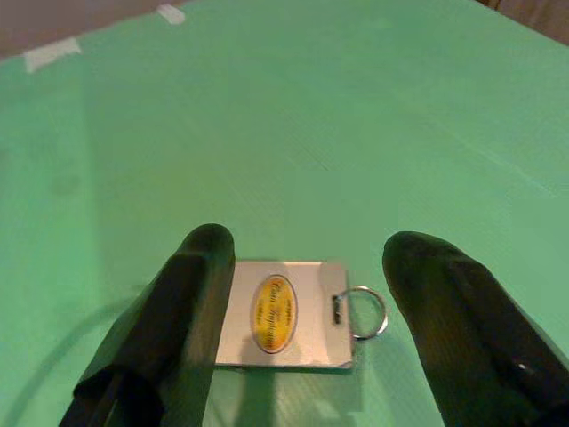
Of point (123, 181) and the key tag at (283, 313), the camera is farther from point (123, 181).
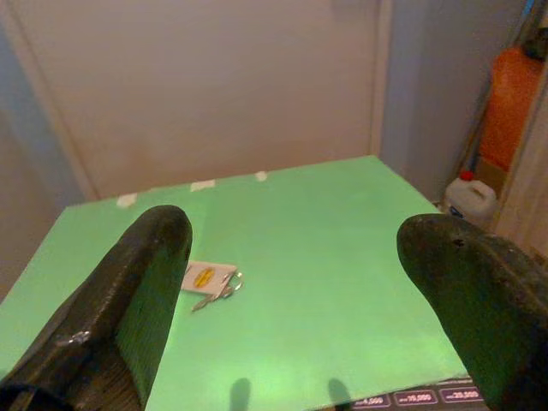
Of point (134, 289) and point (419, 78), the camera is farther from point (419, 78).
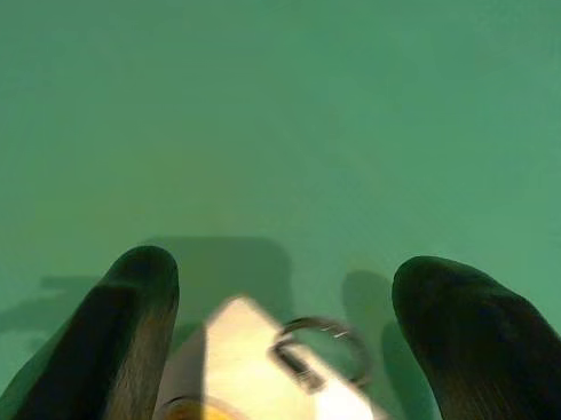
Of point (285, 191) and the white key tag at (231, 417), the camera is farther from point (285, 191).
